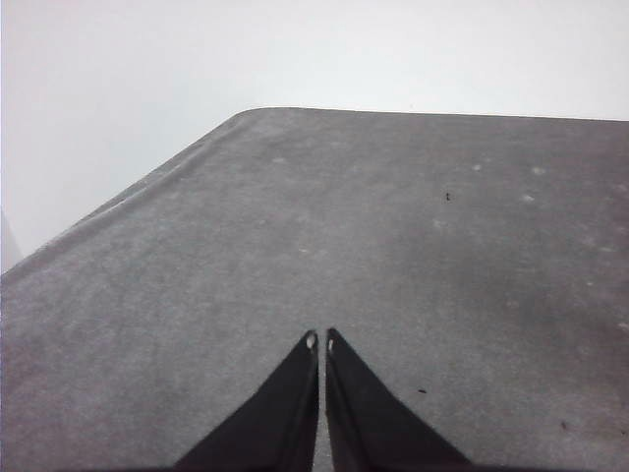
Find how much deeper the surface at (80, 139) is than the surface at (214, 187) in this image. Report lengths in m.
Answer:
0.341
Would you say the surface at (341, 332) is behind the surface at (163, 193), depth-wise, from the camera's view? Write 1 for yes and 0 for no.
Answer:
0
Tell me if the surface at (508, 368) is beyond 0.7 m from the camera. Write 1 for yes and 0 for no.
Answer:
0
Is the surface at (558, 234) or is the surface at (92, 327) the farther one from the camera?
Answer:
surface at (558, 234)
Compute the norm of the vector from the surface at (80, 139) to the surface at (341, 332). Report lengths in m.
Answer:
0.762
